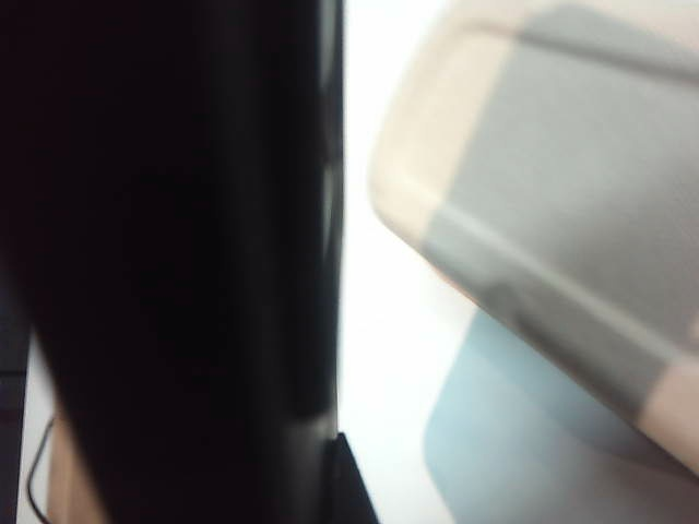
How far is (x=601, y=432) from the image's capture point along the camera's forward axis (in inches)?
5.93

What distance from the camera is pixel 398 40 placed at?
246mm

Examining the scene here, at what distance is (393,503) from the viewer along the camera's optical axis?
210 millimetres

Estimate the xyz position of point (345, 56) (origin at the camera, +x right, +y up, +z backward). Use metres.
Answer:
(-0.006, 0.114, -0.278)

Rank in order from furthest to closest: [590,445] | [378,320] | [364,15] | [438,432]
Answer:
[364,15]
[378,320]
[438,432]
[590,445]

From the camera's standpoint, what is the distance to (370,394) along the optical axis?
228mm

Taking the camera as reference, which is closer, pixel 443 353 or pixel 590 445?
pixel 590 445

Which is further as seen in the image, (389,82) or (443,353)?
(389,82)

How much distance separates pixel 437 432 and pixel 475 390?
0.084ft

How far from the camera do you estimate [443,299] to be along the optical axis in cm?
20.3

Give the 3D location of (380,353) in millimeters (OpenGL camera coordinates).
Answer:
(11, -42, -227)

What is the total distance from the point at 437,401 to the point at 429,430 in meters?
0.012

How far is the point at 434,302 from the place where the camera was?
0.206 metres

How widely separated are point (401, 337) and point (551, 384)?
70 mm

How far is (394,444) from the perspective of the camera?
214 millimetres

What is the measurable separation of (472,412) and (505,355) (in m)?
0.026

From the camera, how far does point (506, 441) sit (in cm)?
17.4

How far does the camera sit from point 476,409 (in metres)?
0.185

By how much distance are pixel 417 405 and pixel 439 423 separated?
1.3 centimetres

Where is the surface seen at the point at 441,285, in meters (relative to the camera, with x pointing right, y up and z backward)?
(0.035, -0.010, -0.204)

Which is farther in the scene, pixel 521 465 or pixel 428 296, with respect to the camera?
pixel 428 296

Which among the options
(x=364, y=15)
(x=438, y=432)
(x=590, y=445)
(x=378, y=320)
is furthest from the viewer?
(x=364, y=15)

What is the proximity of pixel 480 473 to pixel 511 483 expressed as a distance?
1.3cm
